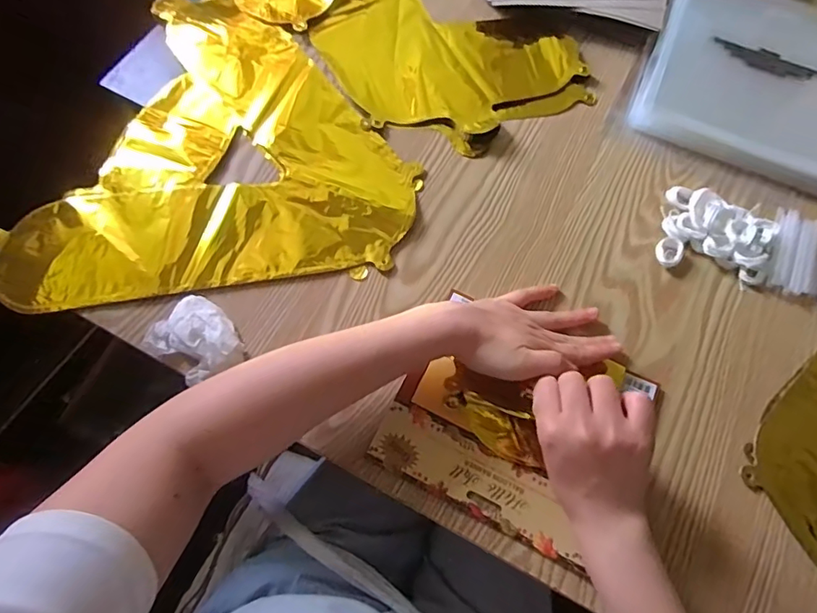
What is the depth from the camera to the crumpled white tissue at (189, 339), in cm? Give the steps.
Edge pixels: (177, 302), (234, 365)
Actual size across the line of sight ≈ 7.0 cm
Apparent size = √((234 − 177)² + (365 − 302)²) = 85 px
Focal length ≈ 510 px
Distance = focal length × actual size ÷ apparent size = 510 × 7.0 ÷ 85 = 42.0 cm
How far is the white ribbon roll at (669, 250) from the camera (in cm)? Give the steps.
Edge pixels: (668, 236), (668, 268)
Actual size across the line of sight ≈ 2.9 cm
Apparent size = 268 − 236 = 32 px
Distance = focal length × actual size ÷ apparent size = 510 × 2.9 ÷ 32 = 46.2 cm
